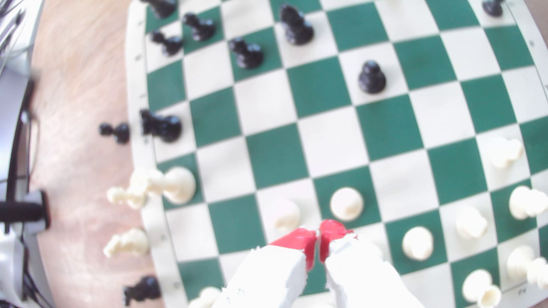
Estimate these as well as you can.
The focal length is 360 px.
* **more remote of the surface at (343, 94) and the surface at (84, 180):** The surface at (84, 180).
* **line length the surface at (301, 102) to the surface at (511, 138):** 0.144 m.
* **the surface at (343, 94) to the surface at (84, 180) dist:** 0.233 m.
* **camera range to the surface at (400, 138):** 0.205 m.
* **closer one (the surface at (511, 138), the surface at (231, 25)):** The surface at (511, 138).
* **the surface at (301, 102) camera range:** 0.224 m.
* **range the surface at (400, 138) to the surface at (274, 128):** 0.080 m.
